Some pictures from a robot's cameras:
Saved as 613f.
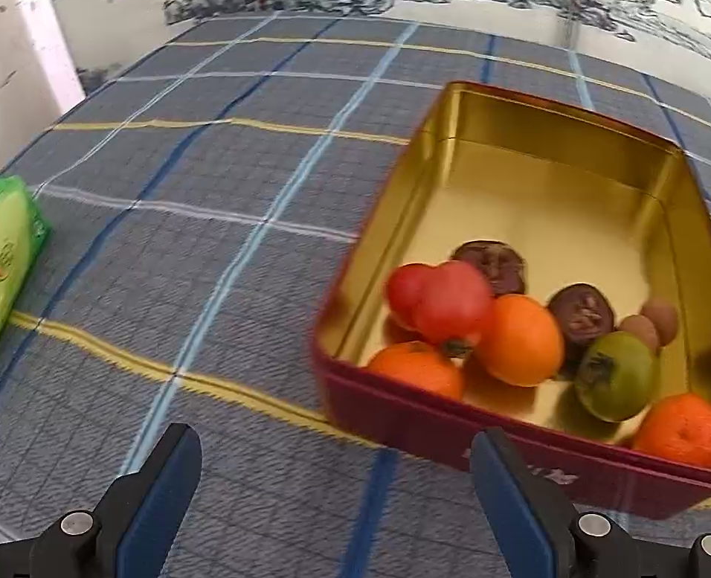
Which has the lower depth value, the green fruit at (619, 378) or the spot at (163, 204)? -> green fruit at (619, 378)
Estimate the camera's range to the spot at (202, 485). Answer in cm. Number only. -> 16.6
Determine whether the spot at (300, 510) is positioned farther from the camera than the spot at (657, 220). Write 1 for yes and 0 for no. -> 0
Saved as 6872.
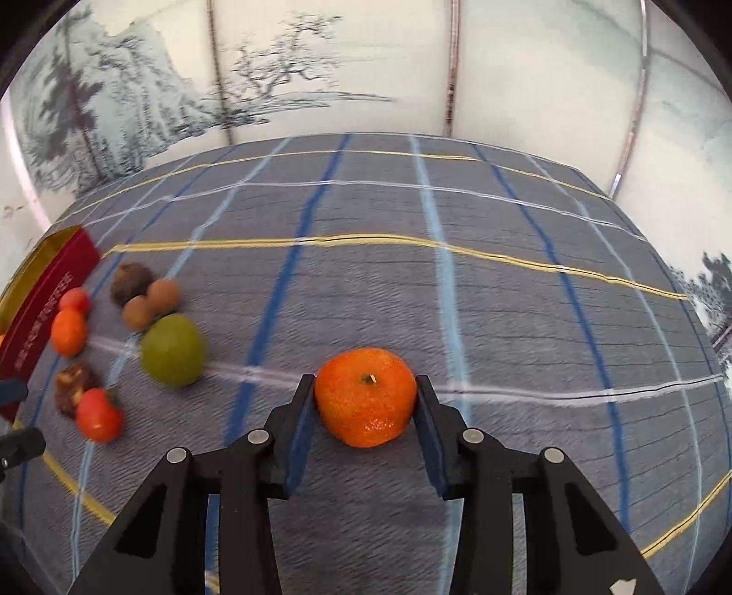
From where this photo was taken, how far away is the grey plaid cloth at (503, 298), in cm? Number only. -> 16.5
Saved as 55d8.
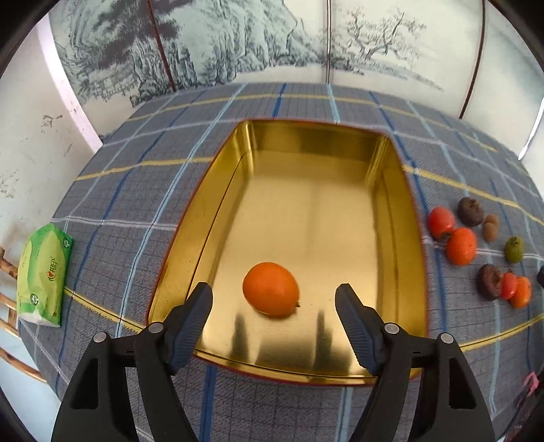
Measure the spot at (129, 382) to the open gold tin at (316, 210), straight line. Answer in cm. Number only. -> 24.9
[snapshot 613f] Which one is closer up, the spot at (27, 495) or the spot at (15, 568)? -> spot at (15, 568)
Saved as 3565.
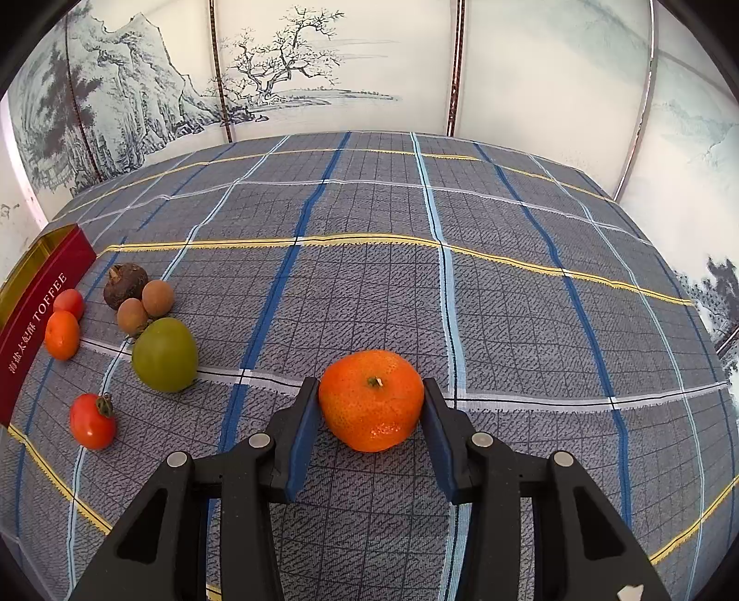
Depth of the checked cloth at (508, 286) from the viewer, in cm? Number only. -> 17.1
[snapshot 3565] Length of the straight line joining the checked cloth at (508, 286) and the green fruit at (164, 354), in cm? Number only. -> 20.2
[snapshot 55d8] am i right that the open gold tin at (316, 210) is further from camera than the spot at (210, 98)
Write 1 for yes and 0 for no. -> 0
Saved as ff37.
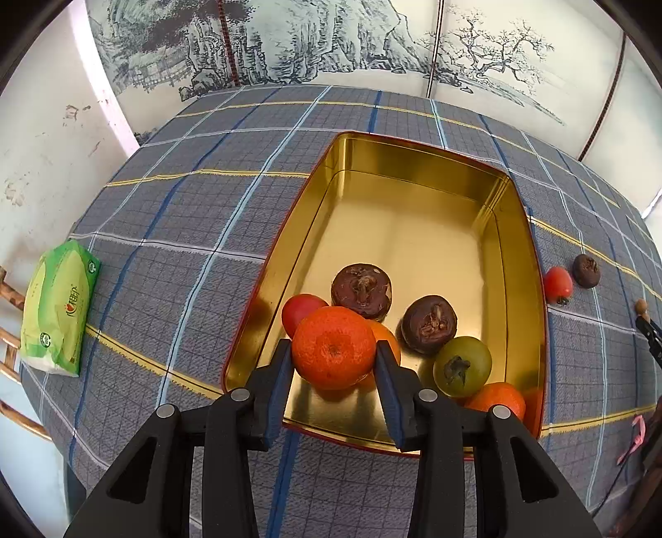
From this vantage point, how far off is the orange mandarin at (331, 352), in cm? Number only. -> 10.8
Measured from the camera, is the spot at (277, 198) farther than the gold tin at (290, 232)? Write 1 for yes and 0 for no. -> 1
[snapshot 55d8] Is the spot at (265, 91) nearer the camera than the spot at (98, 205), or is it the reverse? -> spot at (98, 205)
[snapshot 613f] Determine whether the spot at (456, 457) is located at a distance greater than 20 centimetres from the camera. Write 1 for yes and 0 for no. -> 0
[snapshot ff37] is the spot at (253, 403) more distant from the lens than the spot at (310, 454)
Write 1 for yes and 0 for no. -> 0
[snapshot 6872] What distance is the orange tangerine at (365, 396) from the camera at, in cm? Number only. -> 9.2
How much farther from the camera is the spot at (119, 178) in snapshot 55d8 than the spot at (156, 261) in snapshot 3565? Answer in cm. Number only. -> 7.1
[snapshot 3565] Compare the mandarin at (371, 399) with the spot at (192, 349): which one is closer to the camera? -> mandarin at (371, 399)
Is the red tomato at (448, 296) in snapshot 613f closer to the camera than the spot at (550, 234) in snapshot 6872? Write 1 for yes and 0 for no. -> 1
